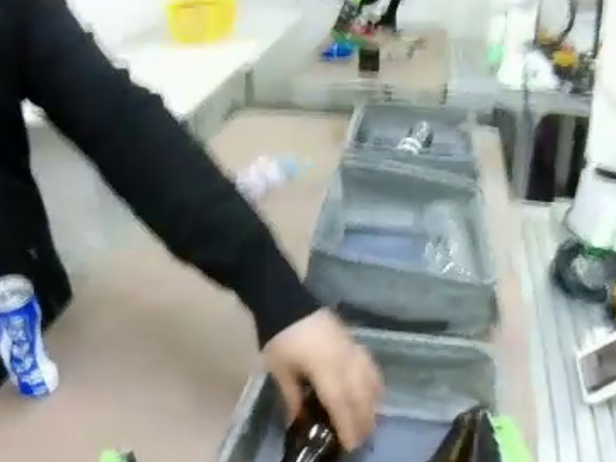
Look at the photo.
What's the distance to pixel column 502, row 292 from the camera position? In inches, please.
Around 32 in.
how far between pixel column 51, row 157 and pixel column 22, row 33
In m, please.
Around 1.82 m.
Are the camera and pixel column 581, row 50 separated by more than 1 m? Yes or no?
Yes.
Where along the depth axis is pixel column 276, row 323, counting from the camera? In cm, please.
Around 54 cm.
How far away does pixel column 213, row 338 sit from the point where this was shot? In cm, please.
Around 72 cm.
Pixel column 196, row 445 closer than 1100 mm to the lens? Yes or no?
Yes.
